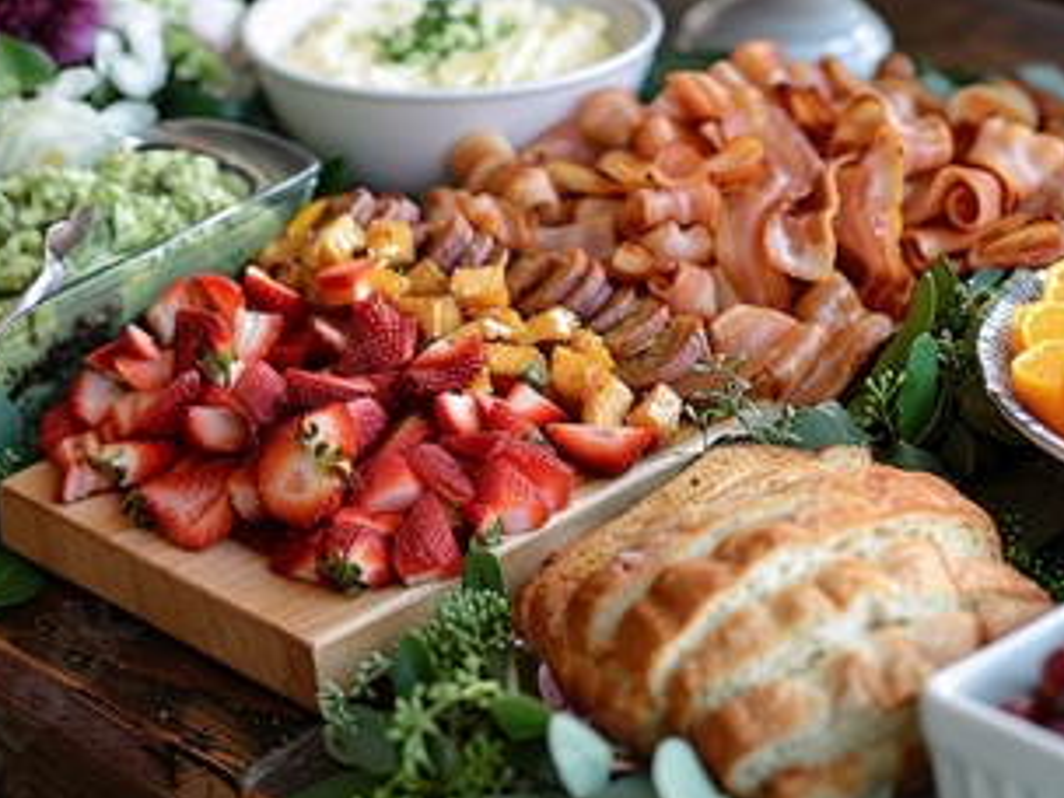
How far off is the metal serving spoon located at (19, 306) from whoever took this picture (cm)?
About 151 centimeters

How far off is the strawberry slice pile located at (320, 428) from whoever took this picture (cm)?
About 139 centimeters

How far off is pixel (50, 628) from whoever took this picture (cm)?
About 143 centimeters

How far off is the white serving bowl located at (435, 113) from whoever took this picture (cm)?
About 170 centimeters

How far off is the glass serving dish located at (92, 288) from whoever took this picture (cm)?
About 154 centimeters

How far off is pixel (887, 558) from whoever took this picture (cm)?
About 126 centimeters

